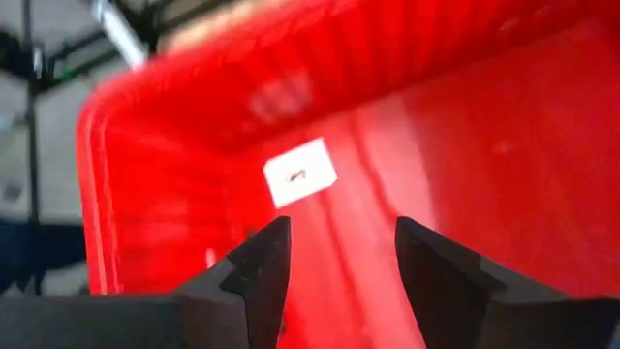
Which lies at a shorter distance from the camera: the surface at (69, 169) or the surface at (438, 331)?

The surface at (438, 331).

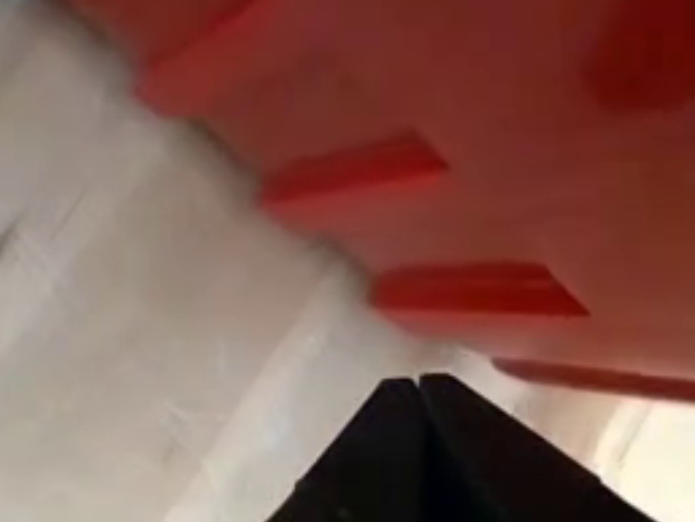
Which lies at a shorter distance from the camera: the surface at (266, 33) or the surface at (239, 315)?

The surface at (266, 33).

